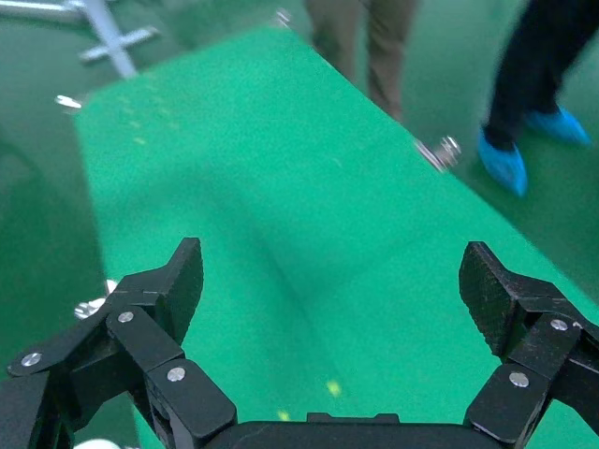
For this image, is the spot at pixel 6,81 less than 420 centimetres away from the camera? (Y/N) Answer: Y.
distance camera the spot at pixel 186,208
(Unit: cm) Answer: 80.5 centimetres.
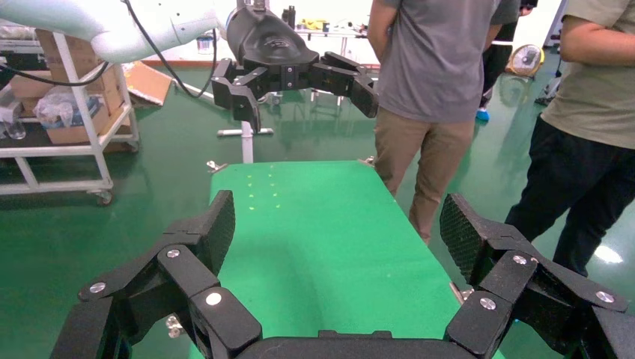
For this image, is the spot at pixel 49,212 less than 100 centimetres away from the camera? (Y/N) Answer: N.
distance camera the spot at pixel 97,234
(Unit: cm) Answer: 185.0 centimetres.
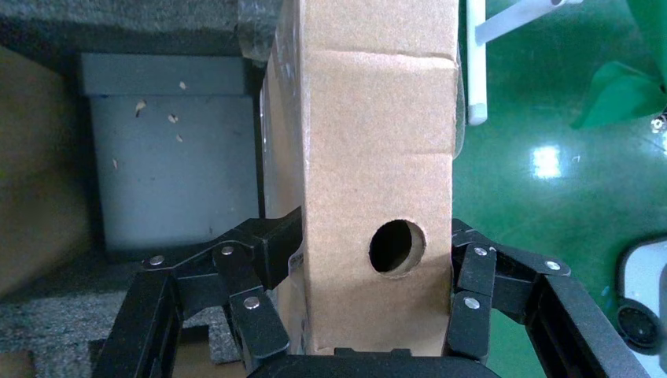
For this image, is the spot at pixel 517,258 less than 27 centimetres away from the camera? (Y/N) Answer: Y.
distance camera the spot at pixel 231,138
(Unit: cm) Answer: 39.6 centimetres.
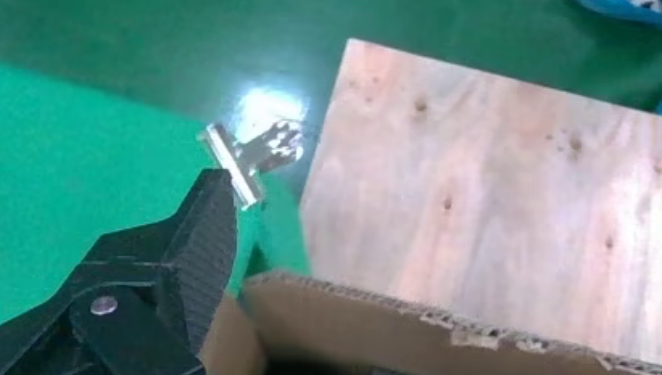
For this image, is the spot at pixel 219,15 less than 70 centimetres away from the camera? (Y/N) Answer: N.
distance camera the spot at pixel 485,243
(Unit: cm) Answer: 91.5 centimetres.
